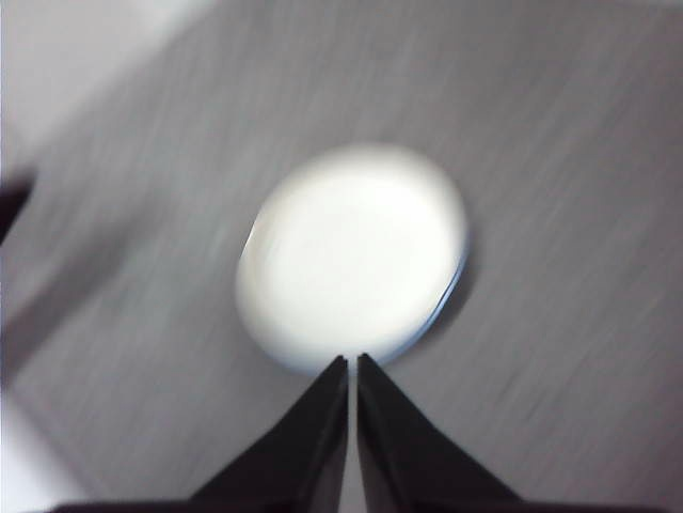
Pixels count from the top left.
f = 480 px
the white plate seen at x=351, y=250 → the surface at x=497, y=49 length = 0.36 meters
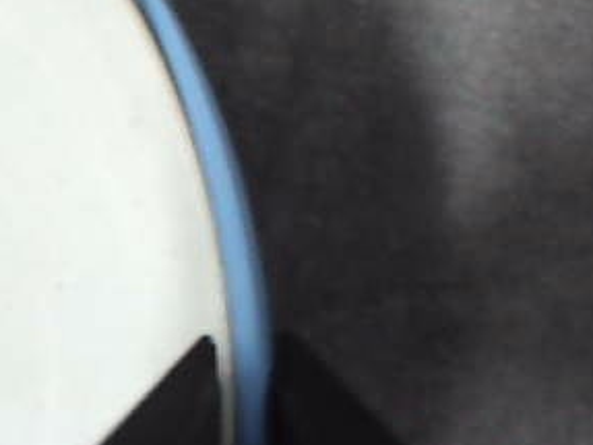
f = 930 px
the surface at x=94, y=386 → the surface at x=75, y=152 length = 0.04 meters
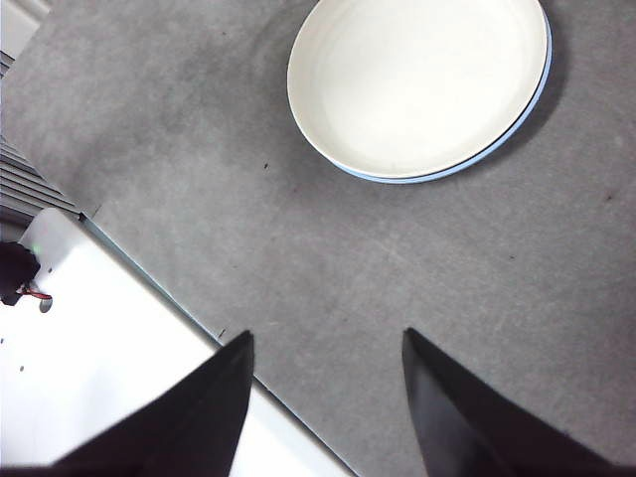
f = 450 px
the blue plate seen at x=515, y=126 → the white plate seen at x=417, y=83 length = 0.10 meters
